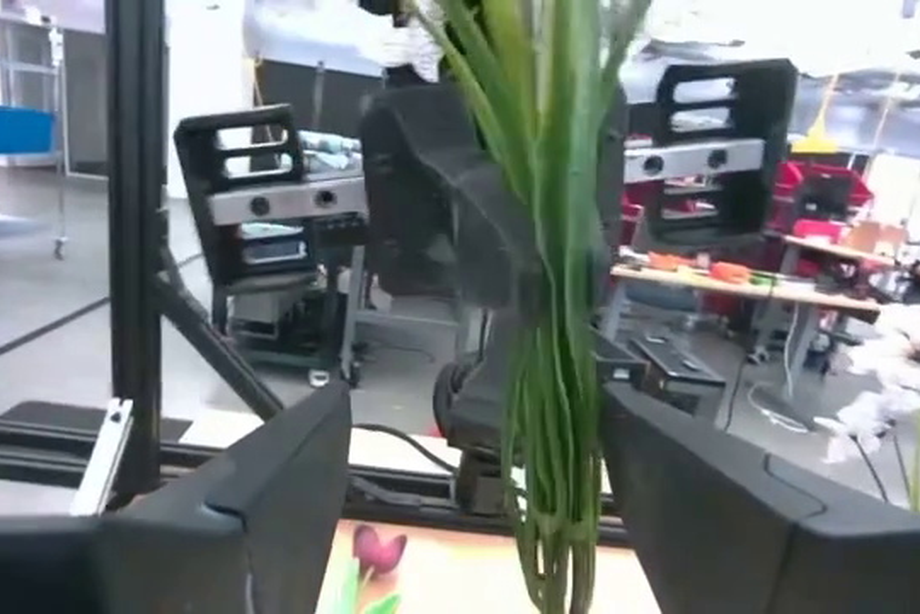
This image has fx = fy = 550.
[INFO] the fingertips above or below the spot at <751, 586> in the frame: above
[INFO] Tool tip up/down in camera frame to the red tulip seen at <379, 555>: down
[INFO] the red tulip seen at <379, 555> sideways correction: left by 50 mm
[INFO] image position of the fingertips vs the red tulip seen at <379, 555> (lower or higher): higher
